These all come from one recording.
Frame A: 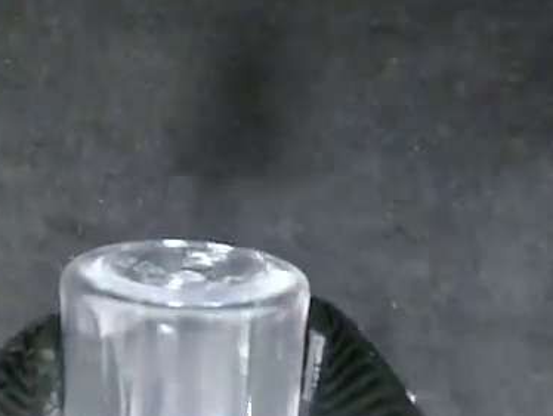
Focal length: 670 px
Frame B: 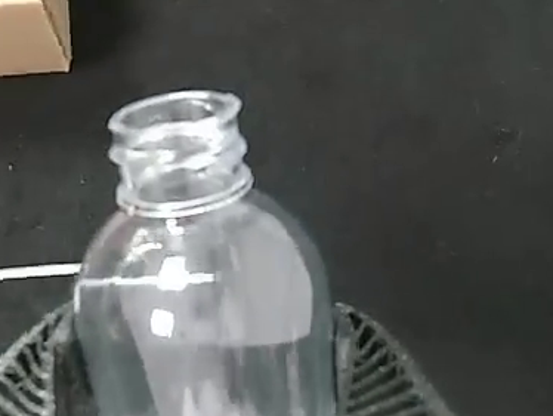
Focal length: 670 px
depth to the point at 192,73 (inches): 9.9
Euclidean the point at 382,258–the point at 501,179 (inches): 2.1
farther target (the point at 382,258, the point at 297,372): point at 382,258
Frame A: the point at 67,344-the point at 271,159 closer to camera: point at 67,344
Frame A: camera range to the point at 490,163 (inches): 5.5
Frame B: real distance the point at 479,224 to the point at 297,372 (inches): 6.0
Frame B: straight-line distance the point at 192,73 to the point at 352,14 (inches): 2.6
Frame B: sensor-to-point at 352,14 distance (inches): 10.3
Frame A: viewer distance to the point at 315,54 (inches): 5.2
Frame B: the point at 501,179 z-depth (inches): 10.0
